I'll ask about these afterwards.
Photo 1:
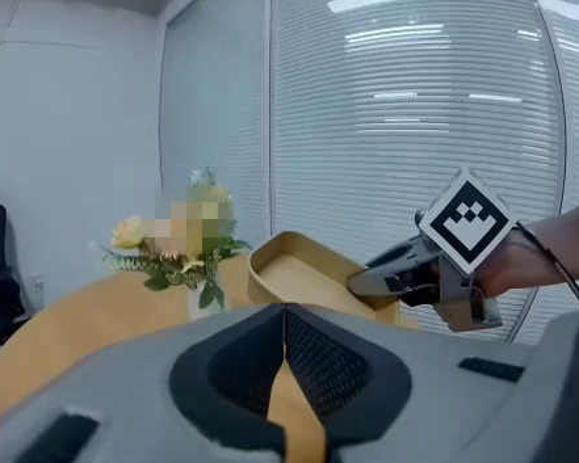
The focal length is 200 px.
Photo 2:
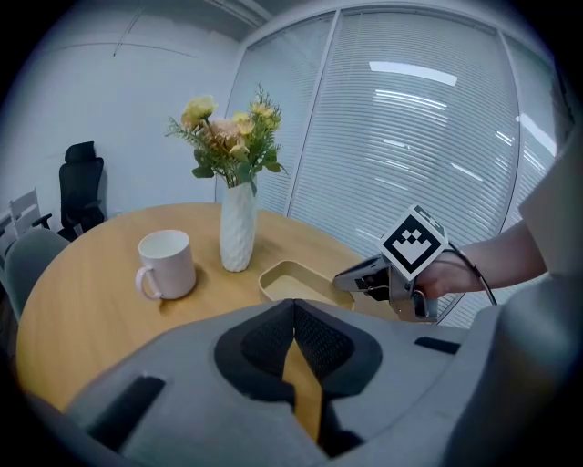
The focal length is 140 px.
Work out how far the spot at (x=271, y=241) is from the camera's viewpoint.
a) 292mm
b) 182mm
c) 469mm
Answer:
c
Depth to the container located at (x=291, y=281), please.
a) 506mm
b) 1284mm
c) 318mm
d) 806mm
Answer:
c
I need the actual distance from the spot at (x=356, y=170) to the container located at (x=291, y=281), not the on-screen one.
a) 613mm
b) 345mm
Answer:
a
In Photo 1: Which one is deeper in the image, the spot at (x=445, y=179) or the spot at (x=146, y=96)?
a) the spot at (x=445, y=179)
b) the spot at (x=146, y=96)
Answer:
b
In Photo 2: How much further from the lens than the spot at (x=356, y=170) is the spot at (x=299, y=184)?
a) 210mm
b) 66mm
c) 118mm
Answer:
a
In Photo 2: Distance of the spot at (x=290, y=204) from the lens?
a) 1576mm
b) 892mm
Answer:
b
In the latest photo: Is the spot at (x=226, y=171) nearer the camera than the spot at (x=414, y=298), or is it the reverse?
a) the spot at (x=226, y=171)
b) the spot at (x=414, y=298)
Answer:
b
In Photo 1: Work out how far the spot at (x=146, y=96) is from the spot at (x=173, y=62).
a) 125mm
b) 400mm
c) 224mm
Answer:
b
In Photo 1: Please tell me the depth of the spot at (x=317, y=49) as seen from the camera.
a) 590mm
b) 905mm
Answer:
a
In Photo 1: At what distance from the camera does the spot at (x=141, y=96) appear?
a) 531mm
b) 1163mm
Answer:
b
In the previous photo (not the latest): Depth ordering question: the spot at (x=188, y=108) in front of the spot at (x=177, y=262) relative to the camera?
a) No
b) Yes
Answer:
a
